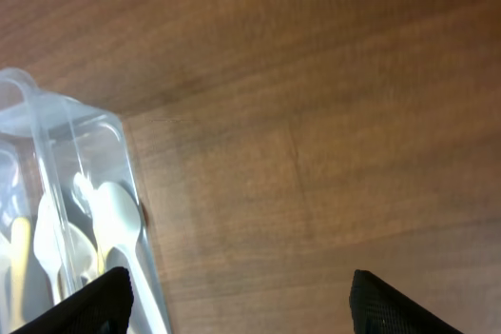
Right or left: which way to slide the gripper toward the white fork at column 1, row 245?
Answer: Confirmed: left.
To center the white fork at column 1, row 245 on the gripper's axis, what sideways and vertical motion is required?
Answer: It's 26.4 centimetres left and 14.4 centimetres down in the gripper's frame.
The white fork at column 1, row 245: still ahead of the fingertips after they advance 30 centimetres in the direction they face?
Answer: No
